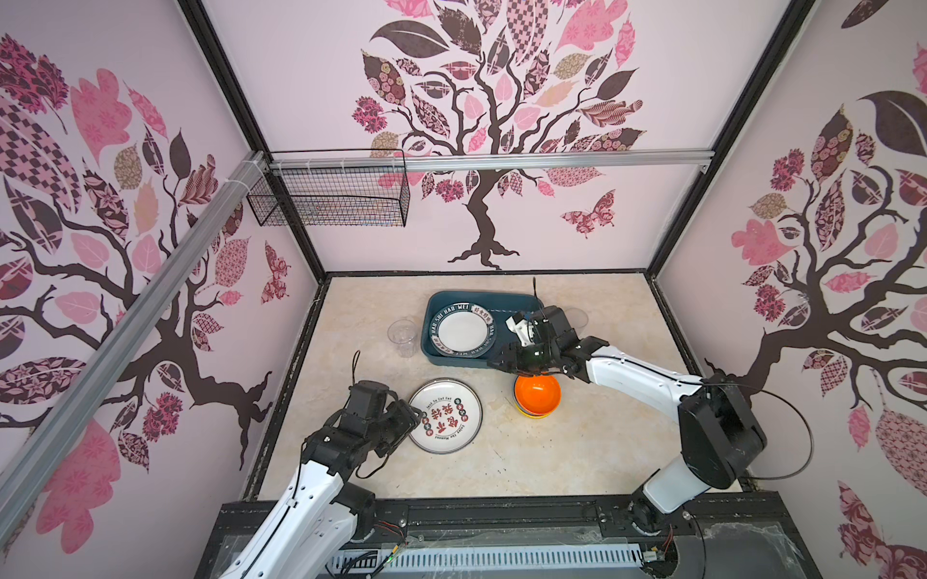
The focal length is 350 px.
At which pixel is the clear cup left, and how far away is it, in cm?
(403, 332), 104.7 cm
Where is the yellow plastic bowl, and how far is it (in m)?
(530, 416), 0.849 m
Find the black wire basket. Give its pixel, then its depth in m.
(277, 199), 0.996 m
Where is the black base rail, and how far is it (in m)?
(758, 536), 0.738 m
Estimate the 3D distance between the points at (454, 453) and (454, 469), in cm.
3.5
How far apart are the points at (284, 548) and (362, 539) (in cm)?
32.7
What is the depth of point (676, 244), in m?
1.148
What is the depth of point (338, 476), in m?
0.524
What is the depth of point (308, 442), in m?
0.566
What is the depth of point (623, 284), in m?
1.204
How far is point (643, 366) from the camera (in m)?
0.559
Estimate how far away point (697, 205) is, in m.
1.033
